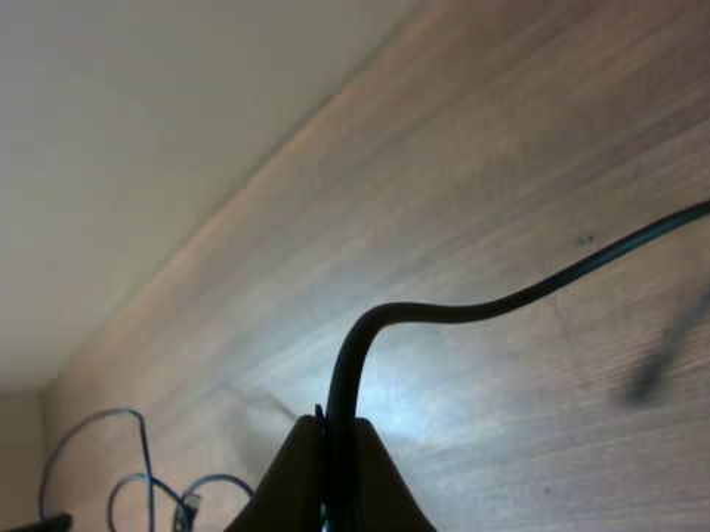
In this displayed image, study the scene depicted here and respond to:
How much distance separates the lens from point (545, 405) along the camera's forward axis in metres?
0.36

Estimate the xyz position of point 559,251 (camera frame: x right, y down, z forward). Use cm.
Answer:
(15.4, -1.1, 36.5)

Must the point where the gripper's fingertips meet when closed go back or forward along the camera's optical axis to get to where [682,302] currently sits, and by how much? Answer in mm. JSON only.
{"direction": "forward", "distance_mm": 218}

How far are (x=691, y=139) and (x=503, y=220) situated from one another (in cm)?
13.4

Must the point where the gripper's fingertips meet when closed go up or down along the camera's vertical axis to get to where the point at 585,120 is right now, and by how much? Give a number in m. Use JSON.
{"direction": "up", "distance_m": 0.144}

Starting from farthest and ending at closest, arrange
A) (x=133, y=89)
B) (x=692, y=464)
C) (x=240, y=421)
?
(x=240, y=421) → (x=133, y=89) → (x=692, y=464)

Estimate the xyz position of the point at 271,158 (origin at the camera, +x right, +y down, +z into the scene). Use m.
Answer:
(-0.105, -0.135, 0.601)

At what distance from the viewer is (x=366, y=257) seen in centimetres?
48.6

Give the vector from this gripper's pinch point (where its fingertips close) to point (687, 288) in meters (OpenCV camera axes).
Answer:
(0.216, -0.020, 0.217)

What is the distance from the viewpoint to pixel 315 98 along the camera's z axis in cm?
54.3

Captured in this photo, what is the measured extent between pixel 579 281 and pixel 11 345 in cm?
92.8

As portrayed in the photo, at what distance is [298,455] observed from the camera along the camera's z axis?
74 millimetres

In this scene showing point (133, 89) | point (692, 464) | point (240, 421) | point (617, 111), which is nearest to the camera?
point (692, 464)

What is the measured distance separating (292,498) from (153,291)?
30.46 inches

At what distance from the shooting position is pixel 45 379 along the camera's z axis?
3.314ft

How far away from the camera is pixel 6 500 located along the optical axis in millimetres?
924

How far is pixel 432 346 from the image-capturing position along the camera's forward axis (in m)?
0.43

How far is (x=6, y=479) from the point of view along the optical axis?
0.94m

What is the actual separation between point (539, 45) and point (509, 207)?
134mm

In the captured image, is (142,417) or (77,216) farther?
(142,417)

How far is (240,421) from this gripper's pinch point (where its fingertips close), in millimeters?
536

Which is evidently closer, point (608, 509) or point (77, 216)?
point (608, 509)

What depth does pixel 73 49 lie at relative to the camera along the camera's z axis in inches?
15.76

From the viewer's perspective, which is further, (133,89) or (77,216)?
(77,216)

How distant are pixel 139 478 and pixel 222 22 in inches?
26.23

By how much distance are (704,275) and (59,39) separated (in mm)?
512

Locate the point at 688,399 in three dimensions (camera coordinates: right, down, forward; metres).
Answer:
(0.209, 0.084, 0.306)
